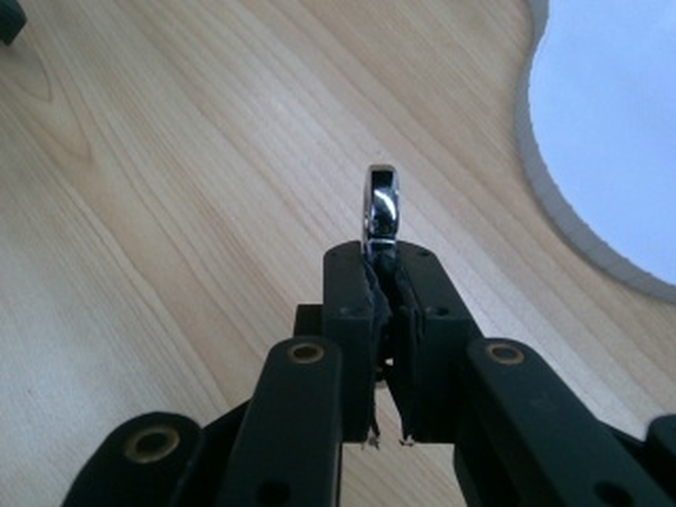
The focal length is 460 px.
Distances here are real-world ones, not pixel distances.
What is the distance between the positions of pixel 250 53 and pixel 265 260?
105 millimetres

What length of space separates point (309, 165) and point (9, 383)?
0.152m

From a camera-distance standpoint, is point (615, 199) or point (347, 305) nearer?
point (347, 305)

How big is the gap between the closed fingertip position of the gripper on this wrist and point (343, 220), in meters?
0.092

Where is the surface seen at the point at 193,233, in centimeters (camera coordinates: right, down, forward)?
(-6.3, -0.9, 20.0)

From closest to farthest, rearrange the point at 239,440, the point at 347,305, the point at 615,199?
the point at 239,440 < the point at 347,305 < the point at 615,199

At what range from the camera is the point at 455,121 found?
215mm

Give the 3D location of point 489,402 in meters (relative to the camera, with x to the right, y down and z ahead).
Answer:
(0.021, 0.021, 0.064)

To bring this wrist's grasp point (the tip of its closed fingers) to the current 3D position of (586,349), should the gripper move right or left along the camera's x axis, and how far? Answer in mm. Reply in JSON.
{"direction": "right", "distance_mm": 93}

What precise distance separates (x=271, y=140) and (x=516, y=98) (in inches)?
4.64

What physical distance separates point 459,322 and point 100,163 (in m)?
0.190

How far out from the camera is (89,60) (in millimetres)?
222

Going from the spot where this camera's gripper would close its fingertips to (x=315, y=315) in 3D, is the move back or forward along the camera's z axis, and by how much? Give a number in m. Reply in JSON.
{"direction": "back", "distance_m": 0.018}

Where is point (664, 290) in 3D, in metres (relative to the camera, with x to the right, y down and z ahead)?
(0.134, 0.015, 0.187)

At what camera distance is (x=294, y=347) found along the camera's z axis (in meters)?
0.074

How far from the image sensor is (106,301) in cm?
19.1

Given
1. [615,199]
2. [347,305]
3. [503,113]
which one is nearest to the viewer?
[347,305]

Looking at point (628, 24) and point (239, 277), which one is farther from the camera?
point (628, 24)

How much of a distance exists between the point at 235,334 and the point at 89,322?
61mm

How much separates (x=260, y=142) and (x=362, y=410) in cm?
15.8

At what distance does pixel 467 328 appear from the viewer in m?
0.078

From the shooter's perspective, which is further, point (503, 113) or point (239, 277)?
point (503, 113)

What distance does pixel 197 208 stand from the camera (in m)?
0.203

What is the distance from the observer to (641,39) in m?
0.216

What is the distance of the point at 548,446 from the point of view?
5.2 cm

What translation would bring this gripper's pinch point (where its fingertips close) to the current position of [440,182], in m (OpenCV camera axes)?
(0.038, -0.038, 0.095)

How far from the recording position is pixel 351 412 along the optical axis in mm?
80
